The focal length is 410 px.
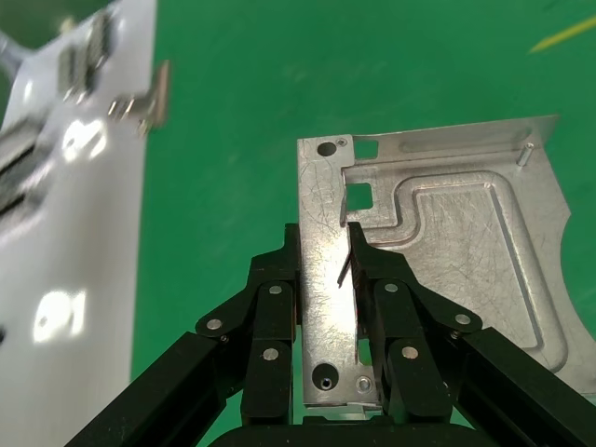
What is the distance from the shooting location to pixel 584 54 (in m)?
0.256

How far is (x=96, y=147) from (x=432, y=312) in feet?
1.752

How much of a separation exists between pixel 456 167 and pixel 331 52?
196 millimetres

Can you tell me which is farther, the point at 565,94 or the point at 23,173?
the point at 23,173

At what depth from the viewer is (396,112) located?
29.4 cm

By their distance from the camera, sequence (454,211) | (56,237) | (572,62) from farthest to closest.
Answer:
(56,237) → (572,62) → (454,211)

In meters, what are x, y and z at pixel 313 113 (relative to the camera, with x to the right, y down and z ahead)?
(0.012, -0.088, 0.326)

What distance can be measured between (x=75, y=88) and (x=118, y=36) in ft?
0.344

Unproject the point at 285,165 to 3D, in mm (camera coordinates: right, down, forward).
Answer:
(-10, -45, 317)

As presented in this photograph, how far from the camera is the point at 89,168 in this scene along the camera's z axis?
521 millimetres

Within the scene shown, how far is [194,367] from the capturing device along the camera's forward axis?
9.3cm

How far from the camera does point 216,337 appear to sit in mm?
103

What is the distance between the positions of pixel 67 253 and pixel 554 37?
0.511 m

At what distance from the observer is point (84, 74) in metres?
0.590

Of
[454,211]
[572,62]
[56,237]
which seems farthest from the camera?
[56,237]

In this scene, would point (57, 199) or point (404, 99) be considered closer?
point (404, 99)

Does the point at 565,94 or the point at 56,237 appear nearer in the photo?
the point at 565,94

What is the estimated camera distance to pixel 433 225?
0.599 feet

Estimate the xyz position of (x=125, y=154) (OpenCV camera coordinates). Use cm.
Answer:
(-21.5, -8.6, 50.2)

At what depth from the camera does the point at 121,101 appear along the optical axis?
1.797 ft

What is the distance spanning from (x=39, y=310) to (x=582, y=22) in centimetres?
56.2

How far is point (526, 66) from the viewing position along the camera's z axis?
0.269 meters

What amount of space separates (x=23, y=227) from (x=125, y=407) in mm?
552
